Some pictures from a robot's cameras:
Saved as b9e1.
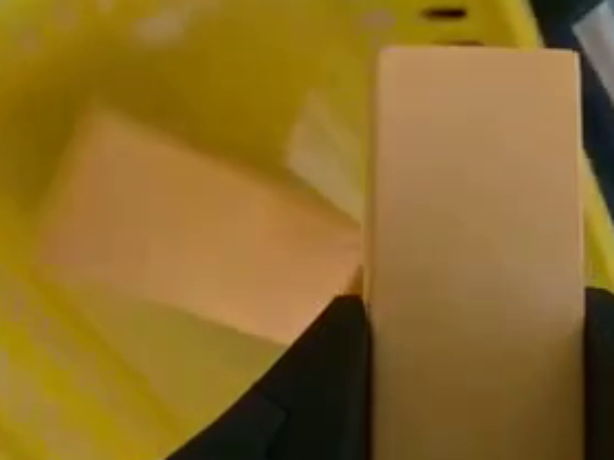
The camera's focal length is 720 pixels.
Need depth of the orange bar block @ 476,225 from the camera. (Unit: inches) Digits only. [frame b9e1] 3.7
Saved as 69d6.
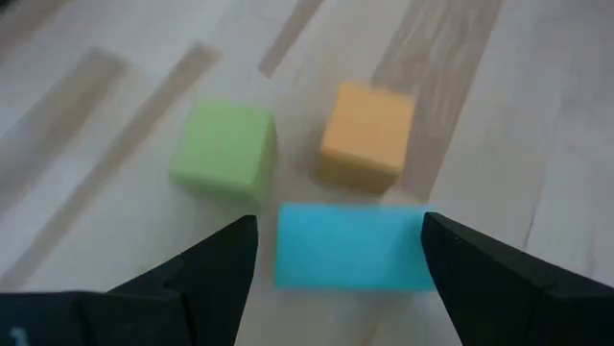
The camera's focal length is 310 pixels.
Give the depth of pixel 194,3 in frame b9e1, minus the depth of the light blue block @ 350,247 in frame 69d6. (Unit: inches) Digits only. 1.9
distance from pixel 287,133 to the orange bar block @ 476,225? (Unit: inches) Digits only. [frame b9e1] 3.3
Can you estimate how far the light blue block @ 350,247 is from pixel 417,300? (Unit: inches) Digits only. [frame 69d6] 1.4
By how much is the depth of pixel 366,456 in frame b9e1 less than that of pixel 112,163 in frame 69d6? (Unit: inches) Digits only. 1.6
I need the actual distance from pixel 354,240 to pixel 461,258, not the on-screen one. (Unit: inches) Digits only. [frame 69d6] 1.4
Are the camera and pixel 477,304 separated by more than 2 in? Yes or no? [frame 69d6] Yes.
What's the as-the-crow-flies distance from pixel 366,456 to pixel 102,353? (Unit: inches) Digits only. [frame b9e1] 3.9
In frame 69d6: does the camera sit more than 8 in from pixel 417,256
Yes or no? No.
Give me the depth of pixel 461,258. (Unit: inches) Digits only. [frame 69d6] 3.2
